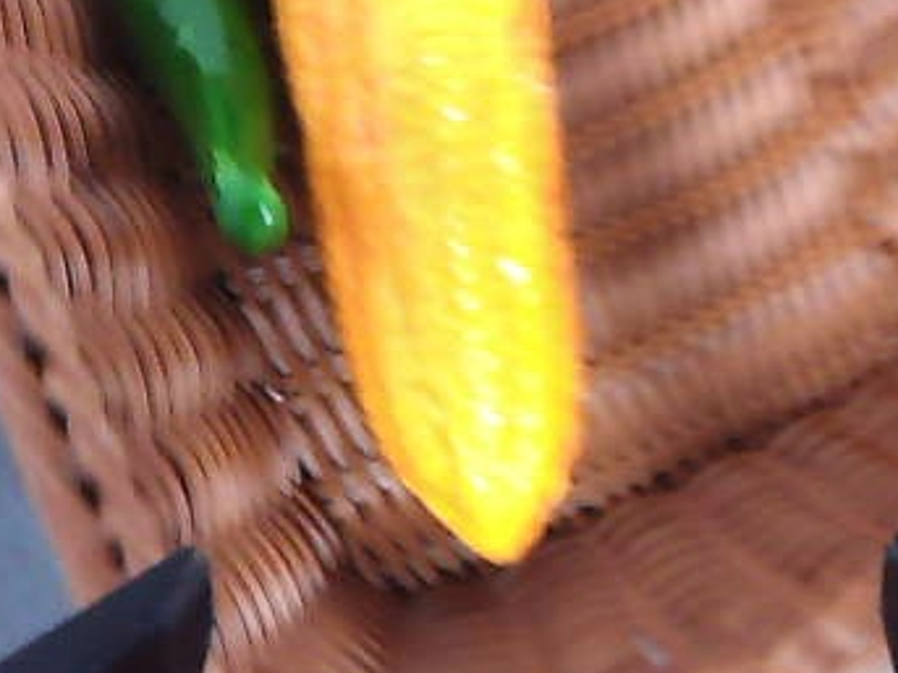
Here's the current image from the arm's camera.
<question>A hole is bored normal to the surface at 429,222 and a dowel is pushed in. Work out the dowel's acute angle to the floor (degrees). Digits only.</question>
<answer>74</answer>
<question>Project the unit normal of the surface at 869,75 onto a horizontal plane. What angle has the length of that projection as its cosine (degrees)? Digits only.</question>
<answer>29</answer>
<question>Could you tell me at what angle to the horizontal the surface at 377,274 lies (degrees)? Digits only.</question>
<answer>45</answer>
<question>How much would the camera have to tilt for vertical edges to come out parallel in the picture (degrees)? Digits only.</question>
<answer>85</answer>
